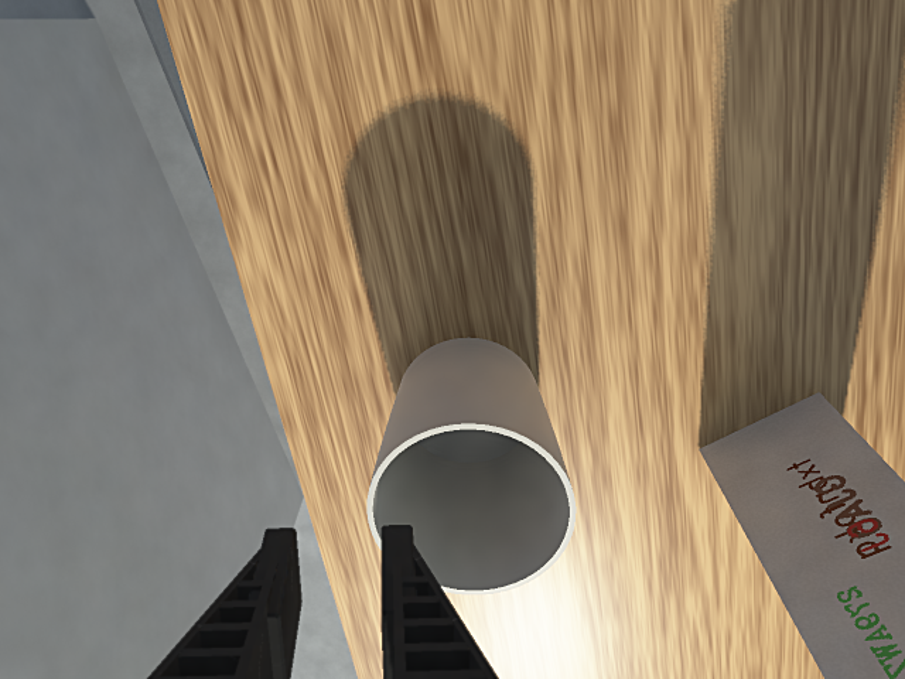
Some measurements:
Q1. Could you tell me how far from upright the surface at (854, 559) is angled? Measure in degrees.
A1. 0

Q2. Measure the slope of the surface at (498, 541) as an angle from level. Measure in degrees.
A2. 87

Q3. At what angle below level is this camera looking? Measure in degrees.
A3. 67

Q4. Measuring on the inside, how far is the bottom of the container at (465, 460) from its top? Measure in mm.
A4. 61

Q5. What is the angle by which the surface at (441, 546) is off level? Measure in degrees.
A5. 87

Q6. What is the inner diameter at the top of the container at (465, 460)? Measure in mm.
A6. 53

